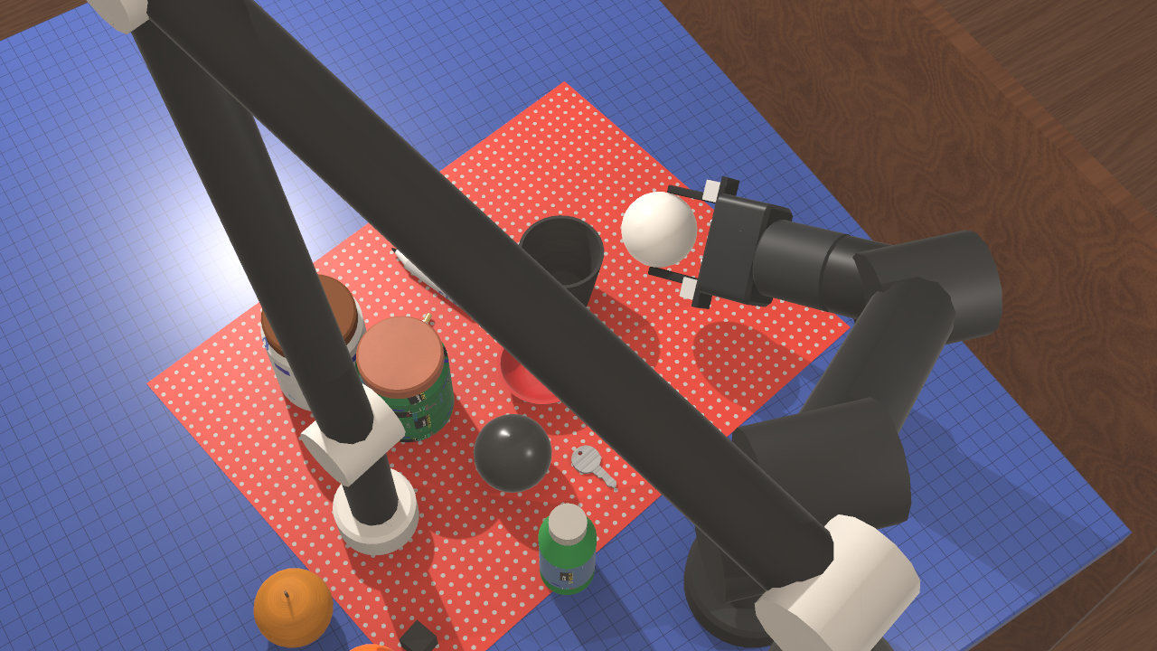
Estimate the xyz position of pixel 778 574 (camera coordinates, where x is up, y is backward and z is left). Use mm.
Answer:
(-114, -645, -92)

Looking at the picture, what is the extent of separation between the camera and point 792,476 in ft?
2.81

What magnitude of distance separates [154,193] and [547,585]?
1.807 feet

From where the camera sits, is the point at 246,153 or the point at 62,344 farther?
the point at 62,344

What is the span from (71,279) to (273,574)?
0.38 metres

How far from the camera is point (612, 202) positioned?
1367 millimetres

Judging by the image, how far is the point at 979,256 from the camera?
1.05 m

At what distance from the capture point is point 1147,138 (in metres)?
2.50

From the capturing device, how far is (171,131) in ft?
4.60

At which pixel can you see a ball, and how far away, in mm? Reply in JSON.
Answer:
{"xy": [659, 229], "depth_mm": 1194}

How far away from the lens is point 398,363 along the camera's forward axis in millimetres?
1167

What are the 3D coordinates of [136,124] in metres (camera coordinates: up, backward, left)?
(0.201, -1.406, 0.441)

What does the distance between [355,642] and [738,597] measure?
322 mm

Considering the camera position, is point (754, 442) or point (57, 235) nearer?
point (754, 442)

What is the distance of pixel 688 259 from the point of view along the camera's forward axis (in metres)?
1.34

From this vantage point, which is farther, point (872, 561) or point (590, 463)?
point (590, 463)

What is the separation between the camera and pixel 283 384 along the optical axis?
122.6cm

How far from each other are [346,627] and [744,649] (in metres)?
0.33
